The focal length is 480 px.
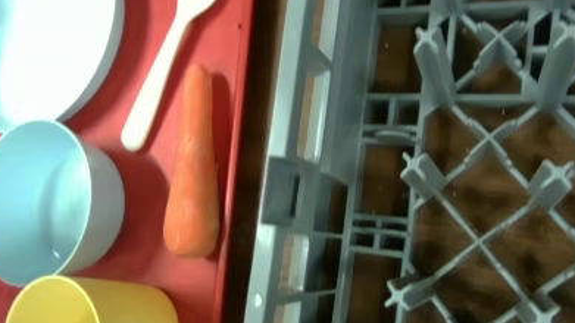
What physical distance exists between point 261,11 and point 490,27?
6.31 inches

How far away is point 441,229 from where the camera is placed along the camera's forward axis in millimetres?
262

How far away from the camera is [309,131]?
0.238 metres

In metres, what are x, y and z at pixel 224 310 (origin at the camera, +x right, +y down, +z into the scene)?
(-0.041, 0.097, 0.303)

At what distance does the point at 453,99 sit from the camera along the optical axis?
26.0 centimetres

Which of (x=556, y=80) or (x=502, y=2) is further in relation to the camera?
(x=502, y=2)

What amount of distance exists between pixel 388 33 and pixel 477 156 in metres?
0.096

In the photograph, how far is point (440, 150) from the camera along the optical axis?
0.890ft

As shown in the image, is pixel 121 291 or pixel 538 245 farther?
pixel 121 291

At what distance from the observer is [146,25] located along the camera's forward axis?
381 millimetres

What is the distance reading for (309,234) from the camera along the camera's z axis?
0.232 metres

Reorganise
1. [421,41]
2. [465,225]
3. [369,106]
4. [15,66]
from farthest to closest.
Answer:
[15,66] > [369,106] > [465,225] > [421,41]

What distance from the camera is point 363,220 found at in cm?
27.2

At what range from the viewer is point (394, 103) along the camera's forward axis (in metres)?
0.277

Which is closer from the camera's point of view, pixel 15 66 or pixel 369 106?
pixel 369 106

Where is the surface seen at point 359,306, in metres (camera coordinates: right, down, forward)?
(0.042, 0.084, 0.271)

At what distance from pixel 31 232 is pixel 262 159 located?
204mm

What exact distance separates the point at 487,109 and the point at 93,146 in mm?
268

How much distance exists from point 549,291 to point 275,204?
0.479 feet

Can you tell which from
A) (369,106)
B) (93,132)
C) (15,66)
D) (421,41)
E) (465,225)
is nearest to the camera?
(421,41)

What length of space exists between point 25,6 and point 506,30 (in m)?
0.400

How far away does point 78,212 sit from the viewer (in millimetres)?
374

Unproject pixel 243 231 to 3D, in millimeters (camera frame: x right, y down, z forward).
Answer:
(-29, 46, 314)
